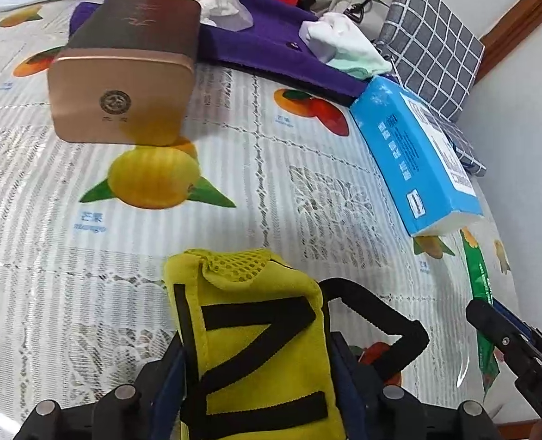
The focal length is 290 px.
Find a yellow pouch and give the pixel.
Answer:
(258,359)

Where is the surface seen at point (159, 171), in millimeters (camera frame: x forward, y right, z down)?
(157, -65, -30)

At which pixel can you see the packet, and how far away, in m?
(478,277), 0.150 m

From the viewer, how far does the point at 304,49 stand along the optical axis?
0.335 metres

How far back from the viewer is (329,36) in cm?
28.7

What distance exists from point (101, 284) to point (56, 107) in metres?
0.103

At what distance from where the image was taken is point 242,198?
0.173 m

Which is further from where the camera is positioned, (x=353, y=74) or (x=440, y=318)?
(x=353, y=74)

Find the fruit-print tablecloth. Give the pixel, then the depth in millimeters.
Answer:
(31, 231), 107 millimeters

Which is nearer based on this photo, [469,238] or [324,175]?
[469,238]

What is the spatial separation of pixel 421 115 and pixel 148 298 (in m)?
0.288

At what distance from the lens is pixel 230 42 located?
0.712ft

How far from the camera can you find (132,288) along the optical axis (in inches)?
4.69

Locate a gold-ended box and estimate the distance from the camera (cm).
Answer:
(120, 97), 12.7 cm

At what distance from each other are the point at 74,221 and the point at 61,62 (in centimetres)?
8.4

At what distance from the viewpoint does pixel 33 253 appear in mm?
103

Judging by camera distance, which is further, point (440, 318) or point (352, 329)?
point (440, 318)

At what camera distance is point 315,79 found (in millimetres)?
256

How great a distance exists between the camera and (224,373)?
92mm

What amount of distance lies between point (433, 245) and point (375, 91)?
0.531 feet

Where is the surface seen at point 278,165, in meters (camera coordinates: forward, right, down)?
(0.202, 0.006, -0.040)
